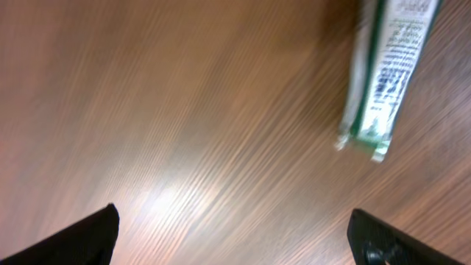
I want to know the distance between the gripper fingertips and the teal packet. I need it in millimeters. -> 115mm
